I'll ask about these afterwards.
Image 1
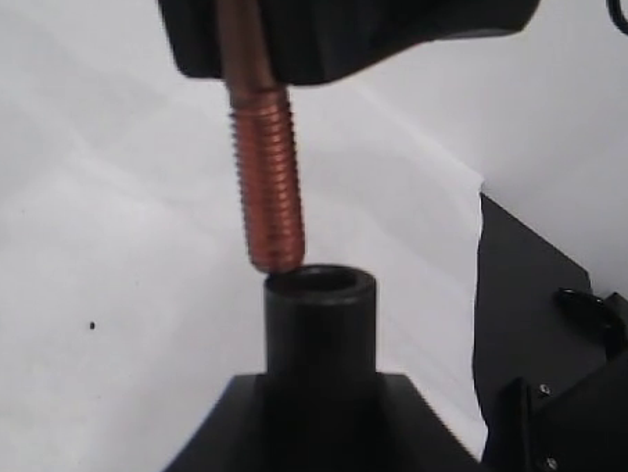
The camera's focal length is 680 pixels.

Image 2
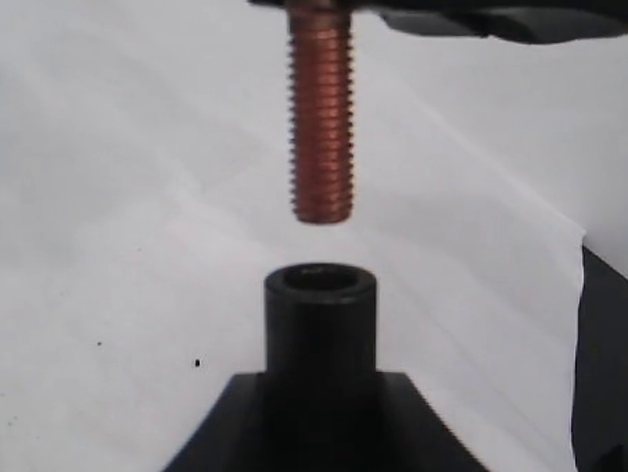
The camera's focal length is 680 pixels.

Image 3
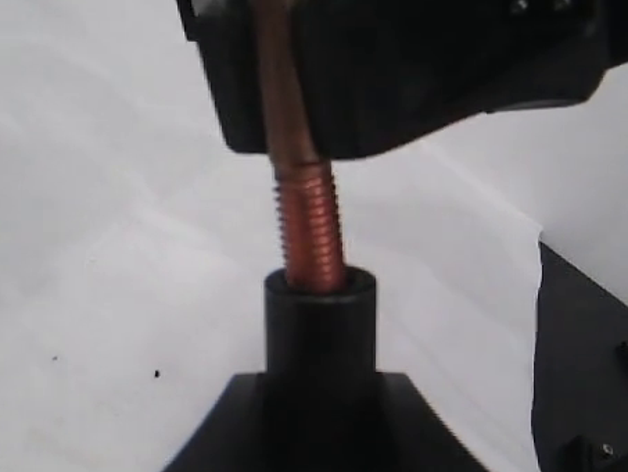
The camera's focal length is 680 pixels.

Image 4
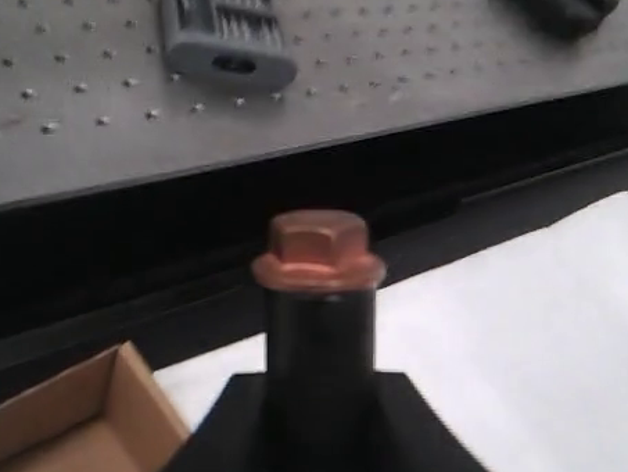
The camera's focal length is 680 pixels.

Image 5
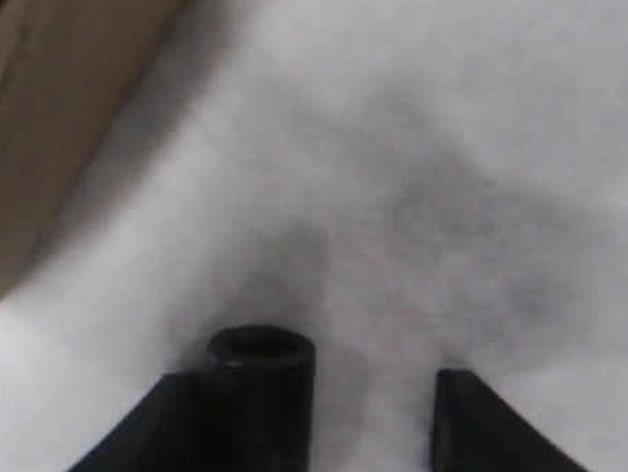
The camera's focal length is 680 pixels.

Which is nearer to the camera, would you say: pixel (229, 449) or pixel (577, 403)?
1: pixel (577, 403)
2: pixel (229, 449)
2
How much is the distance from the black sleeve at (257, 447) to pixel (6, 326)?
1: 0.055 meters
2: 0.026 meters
1
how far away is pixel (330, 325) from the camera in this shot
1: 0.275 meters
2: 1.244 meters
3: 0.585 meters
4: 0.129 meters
4
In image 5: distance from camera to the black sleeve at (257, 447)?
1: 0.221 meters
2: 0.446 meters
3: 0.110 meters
3
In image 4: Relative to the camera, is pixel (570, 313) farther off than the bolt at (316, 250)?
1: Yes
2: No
1
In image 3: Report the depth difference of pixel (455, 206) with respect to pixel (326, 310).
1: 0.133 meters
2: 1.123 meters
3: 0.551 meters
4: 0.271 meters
3
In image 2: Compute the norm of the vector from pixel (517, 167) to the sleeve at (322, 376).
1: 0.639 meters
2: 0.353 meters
1
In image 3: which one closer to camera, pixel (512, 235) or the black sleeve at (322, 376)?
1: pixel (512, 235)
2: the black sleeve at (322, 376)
2
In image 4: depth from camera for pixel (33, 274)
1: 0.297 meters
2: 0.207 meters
1
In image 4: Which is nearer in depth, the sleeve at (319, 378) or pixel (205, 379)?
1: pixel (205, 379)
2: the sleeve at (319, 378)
2
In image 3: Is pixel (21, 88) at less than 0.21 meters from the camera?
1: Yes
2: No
2
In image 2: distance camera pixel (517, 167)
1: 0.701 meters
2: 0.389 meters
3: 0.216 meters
1
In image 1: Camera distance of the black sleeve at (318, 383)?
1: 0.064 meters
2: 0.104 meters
2
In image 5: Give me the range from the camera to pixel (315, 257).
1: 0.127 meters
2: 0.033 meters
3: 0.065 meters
1
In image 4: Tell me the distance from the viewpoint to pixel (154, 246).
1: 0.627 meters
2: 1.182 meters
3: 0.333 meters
3
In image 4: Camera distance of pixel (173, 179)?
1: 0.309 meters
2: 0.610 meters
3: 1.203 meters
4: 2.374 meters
1
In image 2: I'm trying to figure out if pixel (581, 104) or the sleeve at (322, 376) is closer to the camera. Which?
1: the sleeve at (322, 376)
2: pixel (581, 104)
1
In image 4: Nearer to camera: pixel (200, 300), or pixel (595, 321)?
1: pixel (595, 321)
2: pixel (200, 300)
2
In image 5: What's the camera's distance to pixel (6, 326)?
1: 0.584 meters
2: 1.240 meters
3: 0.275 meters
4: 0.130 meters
4
